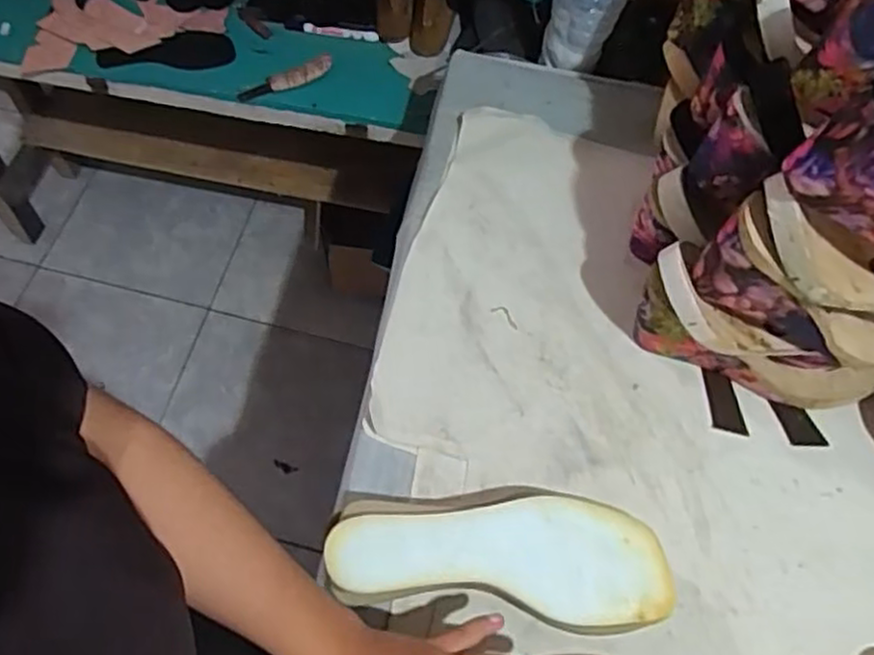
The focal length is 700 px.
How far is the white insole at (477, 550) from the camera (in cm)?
51.0
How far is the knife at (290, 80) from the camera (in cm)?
104.0
